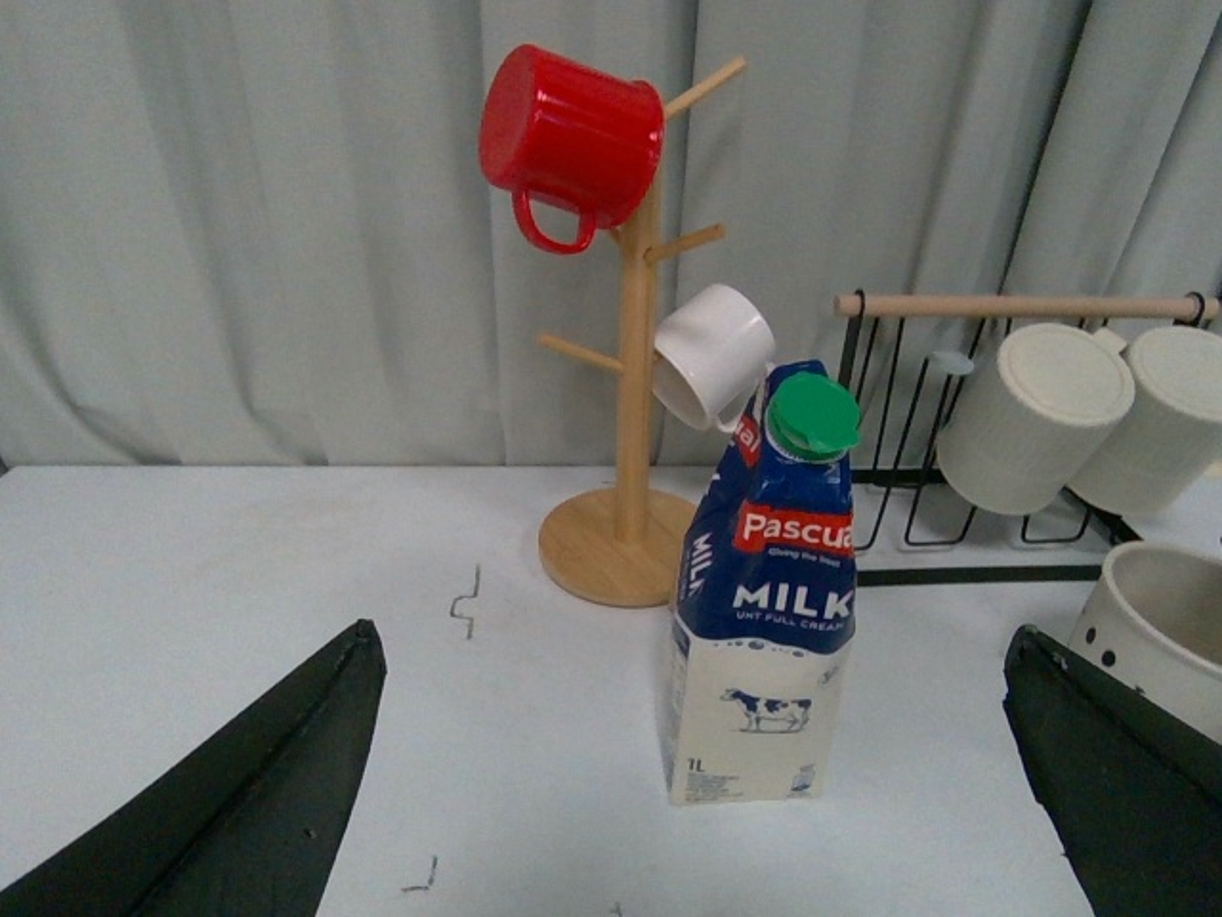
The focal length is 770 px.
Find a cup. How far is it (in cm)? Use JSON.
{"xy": [569, 132], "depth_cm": 34.9}
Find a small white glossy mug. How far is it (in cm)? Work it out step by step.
Position in the image: (715, 344)
Edges: (674, 415), (741, 297)
Span in pixels = sqrt((741 - 674)^2 + (415 - 297)^2) = 136 px
True span: about 8.5 cm
Depth = focal length * true span / span in pixels = 770 * 8.5 / 136 = 48.1 cm
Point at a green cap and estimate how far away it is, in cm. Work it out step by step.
Position in the image: (812, 411)
Edges: (768, 417), (858, 417)
Span in pixels = 858 - 768 = 90 px
True span: about 3.1 cm
Depth = focal length * true span / span in pixels = 770 * 3.1 / 90 = 26.5 cm
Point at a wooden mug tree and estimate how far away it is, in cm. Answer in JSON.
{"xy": [608, 543], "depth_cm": 52.3}
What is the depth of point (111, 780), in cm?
37.5
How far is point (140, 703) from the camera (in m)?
0.42
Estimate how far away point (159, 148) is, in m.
0.46
